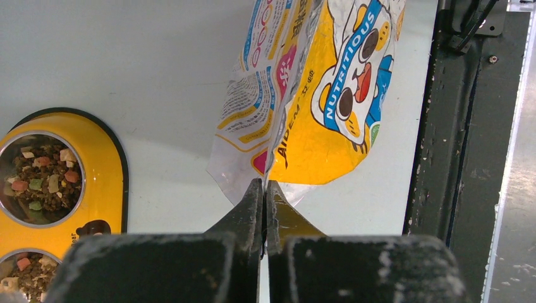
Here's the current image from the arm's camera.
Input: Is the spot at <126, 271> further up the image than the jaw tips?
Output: No
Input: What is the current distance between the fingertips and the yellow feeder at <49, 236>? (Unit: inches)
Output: About 16.0 in
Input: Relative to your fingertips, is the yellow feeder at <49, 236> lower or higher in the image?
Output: Lower
